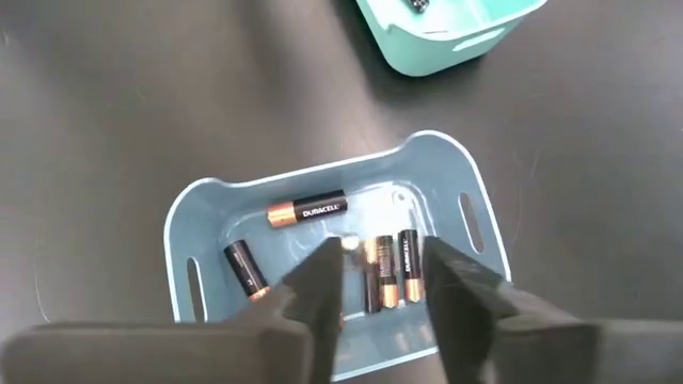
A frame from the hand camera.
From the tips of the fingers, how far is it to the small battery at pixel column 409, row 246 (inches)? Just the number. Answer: 4
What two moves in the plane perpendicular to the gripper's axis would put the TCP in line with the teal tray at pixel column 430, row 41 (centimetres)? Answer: right 4, up 7
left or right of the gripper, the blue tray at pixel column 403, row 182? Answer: right
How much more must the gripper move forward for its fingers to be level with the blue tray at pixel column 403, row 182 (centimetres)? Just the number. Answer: 11
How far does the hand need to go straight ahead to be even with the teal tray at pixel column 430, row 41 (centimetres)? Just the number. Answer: 11
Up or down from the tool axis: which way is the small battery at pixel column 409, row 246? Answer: down
